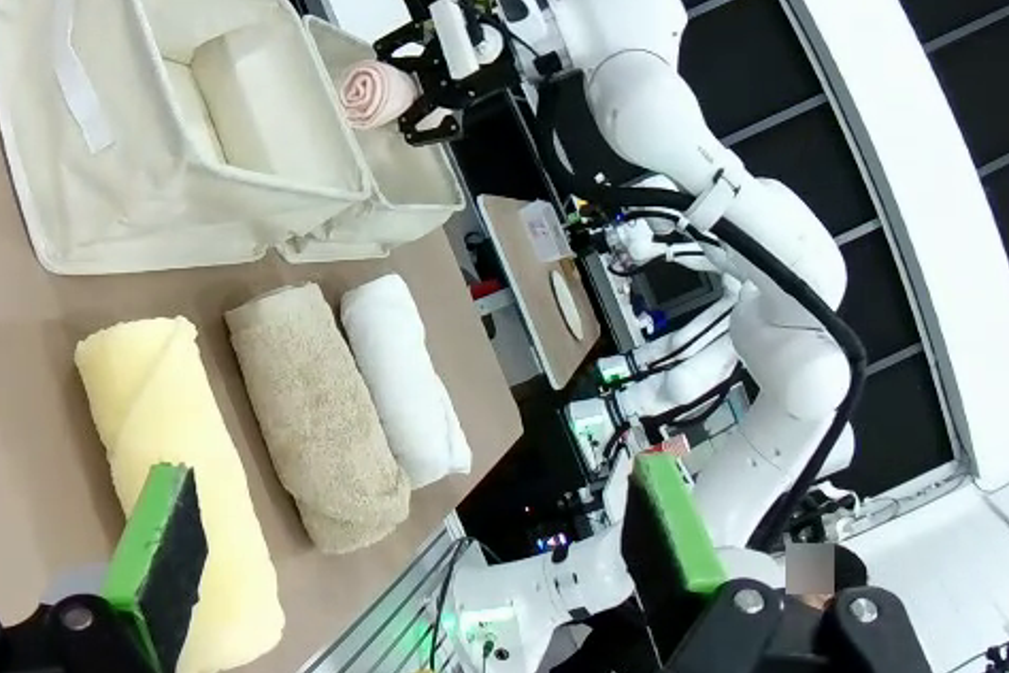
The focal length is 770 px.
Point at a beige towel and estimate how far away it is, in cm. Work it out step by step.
Location: (343, 475)
Opposite edges: (262, 296), (372, 543)
Span in the image = sqrt((372 - 262)^2 + (543 - 296)^2) = 270 px
Real span ≈ 20.5 cm
Depth = focal length * real span / span in the image = 770 * 20.5 / 270 = 58.5 cm
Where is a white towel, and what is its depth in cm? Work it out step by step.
Location: (379, 316)
Opposite edges: (366, 283), (442, 475)
Span in the image = sqrt((442 - 366)^2 + (475 - 283)^2) = 206 px
Real span ≈ 20.9 cm
Depth = focal length * real span / span in the image = 770 * 20.9 / 206 = 78.1 cm
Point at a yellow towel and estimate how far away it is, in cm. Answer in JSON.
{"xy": [154, 405], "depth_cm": 41.7}
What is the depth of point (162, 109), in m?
0.421
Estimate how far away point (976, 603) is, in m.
2.490
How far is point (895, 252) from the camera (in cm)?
357.0
